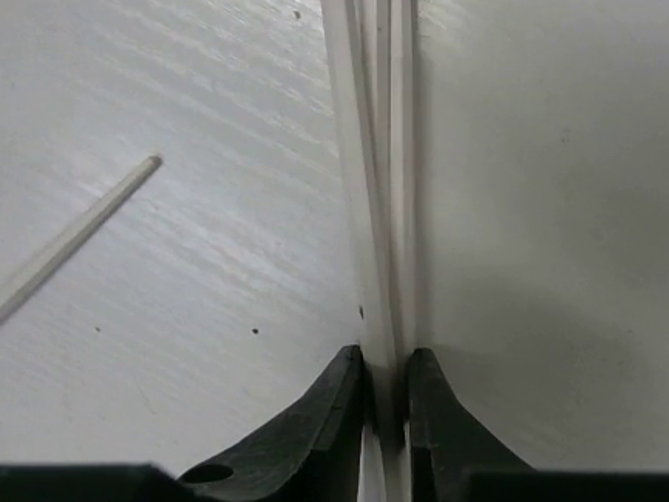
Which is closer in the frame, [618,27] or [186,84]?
[618,27]

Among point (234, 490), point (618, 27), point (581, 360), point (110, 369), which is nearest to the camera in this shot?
point (234, 490)

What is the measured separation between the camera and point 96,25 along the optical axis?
0.464 ft

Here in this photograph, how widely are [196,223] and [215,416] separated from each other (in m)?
0.053

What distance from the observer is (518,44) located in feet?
0.408

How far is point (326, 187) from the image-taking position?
0.141 meters

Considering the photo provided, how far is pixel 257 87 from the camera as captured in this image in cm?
13.8

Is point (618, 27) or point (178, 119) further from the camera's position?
point (178, 119)

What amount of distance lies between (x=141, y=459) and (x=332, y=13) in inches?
5.06

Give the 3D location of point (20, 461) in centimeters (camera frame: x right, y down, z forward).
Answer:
(-9.0, 6.1, 18.2)

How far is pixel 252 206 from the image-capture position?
0.146 metres

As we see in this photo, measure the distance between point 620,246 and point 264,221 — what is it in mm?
82

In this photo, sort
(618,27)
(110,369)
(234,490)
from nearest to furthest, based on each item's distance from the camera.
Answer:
(234,490)
(618,27)
(110,369)

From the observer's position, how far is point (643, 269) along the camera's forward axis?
131mm

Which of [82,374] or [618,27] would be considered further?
[82,374]

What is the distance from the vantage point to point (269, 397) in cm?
16.0

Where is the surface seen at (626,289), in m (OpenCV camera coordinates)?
(0.068, 0.009, 0.133)

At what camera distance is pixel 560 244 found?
0.439ft

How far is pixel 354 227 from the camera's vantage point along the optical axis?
0.467 ft

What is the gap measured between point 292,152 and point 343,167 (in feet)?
0.039

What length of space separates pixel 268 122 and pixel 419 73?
35mm

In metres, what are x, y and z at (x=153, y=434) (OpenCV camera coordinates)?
(-0.049, 0.051, 0.170)

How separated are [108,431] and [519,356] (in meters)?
0.114
